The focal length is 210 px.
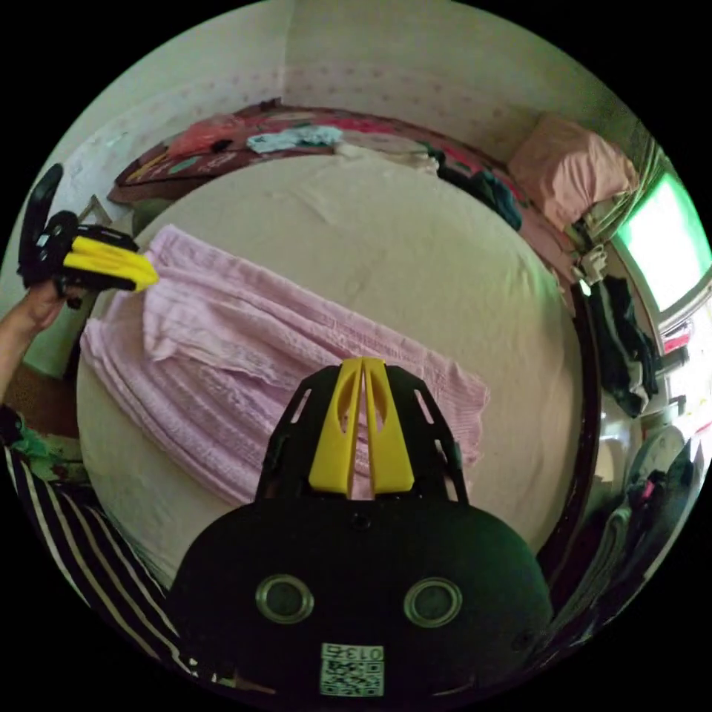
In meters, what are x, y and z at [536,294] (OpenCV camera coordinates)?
(0.361, -0.135, 0.313)

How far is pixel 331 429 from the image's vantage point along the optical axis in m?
0.075

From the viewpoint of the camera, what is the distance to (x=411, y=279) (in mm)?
266

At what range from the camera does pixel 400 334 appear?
0.233 meters

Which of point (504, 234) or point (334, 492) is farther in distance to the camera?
point (504, 234)

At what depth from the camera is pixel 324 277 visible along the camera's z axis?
0.815 ft

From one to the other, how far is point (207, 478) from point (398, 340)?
0.254 meters

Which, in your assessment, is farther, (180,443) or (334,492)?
(180,443)

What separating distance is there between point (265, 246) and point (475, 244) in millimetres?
369

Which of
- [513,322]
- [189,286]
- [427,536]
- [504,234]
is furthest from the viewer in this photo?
[504,234]

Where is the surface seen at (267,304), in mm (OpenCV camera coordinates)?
(-104, -65, 223)

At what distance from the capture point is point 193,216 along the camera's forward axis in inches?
10.59

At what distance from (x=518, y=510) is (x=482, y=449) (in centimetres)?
12.4

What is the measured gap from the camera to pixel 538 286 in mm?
323

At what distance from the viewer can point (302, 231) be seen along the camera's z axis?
27.3 centimetres

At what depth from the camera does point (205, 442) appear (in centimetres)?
16.8

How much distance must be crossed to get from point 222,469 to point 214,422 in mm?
47

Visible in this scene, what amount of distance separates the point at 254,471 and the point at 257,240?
30.2 centimetres

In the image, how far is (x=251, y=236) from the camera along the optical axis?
0.261m

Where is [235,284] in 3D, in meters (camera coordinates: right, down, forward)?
(-0.154, -0.097, 0.227)

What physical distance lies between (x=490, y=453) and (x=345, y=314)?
0.241m

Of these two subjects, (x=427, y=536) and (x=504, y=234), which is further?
(x=504, y=234)

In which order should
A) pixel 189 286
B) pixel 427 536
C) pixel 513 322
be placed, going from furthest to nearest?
pixel 513 322
pixel 189 286
pixel 427 536
